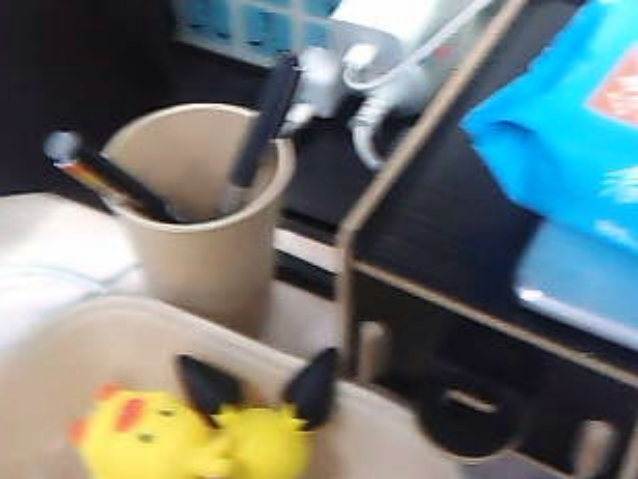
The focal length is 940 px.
proximity winner the point at column 537, row 113 vs the point at column 129, row 144 = the point at column 537, row 113
the point at column 295, row 295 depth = 17.5 in
deeper object, the point at column 34, row 15 vs the point at column 597, row 417 = the point at column 34, row 15
farther target (the point at column 44, row 57, the point at column 583, row 92) = the point at column 44, row 57
straight-line distance the point at column 44, row 57 to the point at column 583, row 92 = 8.3 in
true distance the point at column 597, row 417 to the point at column 129, row 144 = 8.3 in
